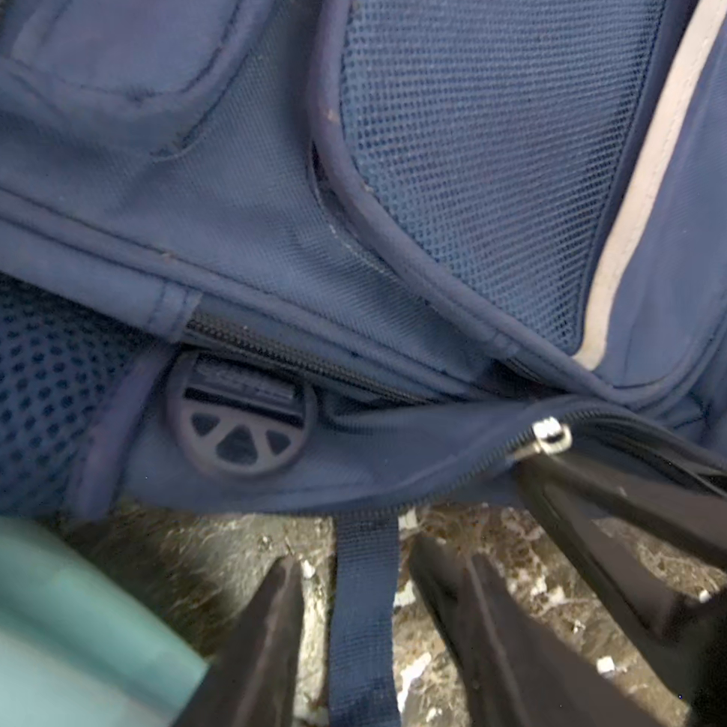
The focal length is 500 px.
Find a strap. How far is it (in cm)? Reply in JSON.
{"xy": [364, 714], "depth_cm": 16.6}
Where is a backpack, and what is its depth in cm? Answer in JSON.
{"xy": [360, 171], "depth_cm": 10.1}
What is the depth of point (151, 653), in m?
0.121
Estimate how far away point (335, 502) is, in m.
0.116
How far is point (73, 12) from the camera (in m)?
0.087
